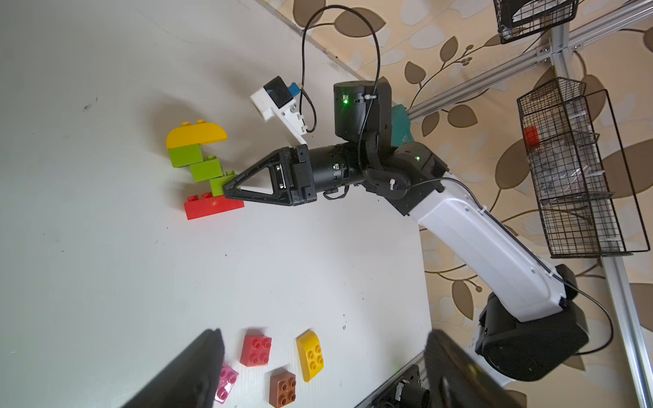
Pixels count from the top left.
Prompt: Estimate the camera's range to point (x=113, y=267). No need to be exact. Spell it out.
Response: Twenty-four centimetres

Prompt: 12 centimetres: is point (x=51, y=327) farther than that from the camera? Yes or no?
Response: Yes

Prompt: I'd like to know how much farther point (x=304, y=302) is than point (x=114, y=380) from where the camera is. No need to be exact. Spell it out.
Response: Eighteen centimetres

Prompt: Which of point (x=483, y=223) and point (x=409, y=380) is the camera farther from?
Response: Point (x=409, y=380)

Prompt: How far does the camera sit from point (x=161, y=292)? No need to be exact. Spell it out.
Response: Twenty-seven centimetres

Prompt: Point (x=483, y=223) and point (x=51, y=327): distance? No need to be exact. Spell it out.
Response: Forty-four centimetres

